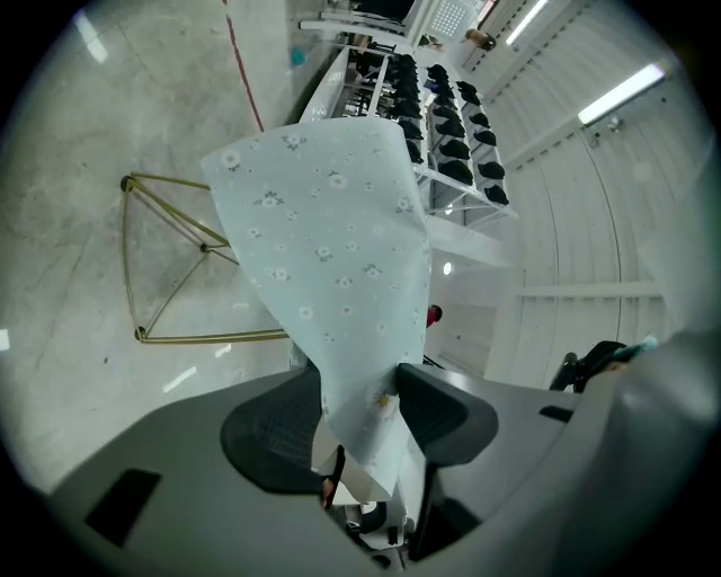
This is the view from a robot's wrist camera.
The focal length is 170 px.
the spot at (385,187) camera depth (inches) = 4.6
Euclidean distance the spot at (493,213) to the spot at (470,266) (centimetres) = 636.1
